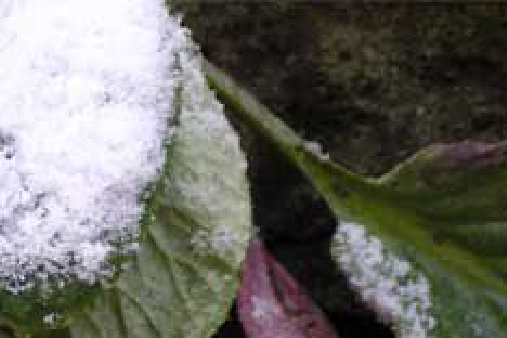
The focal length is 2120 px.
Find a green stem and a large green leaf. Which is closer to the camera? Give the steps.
Green stem: at (280, 135), depth ≈ 50.2 cm
Large green leaf: at (152, 280), depth ≈ 45.6 cm
Depths: 45.6 < 50.2
Closer: large green leaf
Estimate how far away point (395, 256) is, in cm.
49.4
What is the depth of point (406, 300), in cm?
48.7
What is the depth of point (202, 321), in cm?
45.4
